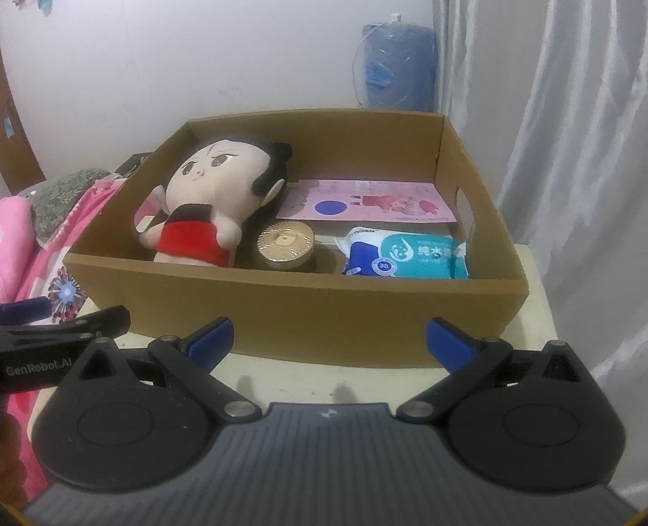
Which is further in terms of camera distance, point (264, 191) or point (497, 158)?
point (497, 158)

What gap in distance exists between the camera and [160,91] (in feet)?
3.787

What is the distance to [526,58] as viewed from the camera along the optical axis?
0.351 meters

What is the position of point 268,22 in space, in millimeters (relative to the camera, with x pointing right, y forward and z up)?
(-217, 918, 899)

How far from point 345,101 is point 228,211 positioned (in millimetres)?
1078

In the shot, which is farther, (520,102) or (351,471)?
(520,102)

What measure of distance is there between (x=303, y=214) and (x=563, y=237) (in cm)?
39.2

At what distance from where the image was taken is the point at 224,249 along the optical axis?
0.818ft

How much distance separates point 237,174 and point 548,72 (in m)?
0.474

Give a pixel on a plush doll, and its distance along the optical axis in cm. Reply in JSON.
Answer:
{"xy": [211, 202], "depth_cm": 26.8}

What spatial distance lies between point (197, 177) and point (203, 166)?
0.014 m

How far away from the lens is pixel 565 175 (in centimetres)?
33.2

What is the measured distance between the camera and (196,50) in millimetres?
1012

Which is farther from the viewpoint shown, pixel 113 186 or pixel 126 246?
pixel 113 186

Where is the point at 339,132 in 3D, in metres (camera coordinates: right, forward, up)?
(0.021, 0.373, 0.154)

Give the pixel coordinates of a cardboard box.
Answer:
(308, 316)

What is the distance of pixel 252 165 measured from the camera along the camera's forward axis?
286 mm

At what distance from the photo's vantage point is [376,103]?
3.359 feet

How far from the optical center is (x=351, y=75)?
1.064 meters
